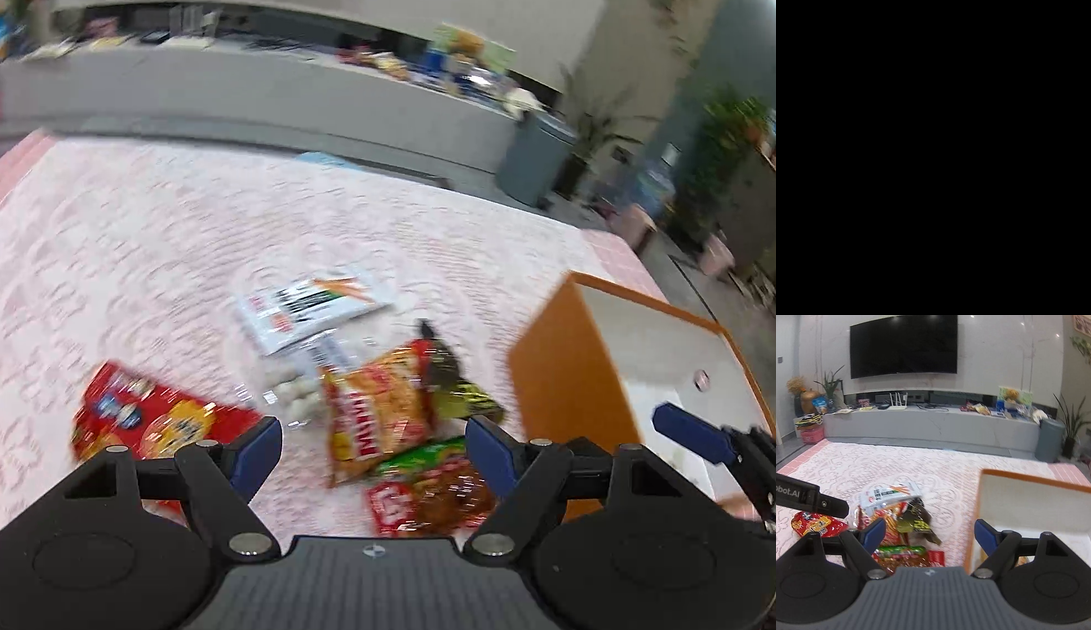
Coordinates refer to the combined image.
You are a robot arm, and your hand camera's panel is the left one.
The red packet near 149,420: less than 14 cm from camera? No
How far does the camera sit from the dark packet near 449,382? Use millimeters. 284 mm
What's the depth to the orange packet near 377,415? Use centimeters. 25.9 cm
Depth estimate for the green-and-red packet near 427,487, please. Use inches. 10.1 in
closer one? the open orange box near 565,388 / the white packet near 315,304 The open orange box
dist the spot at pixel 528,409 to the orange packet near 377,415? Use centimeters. 15.5 cm
